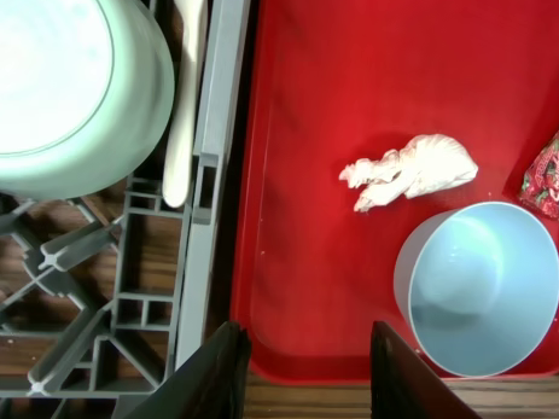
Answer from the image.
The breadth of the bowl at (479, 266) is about 11.4cm.
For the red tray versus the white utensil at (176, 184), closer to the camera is the white utensil.
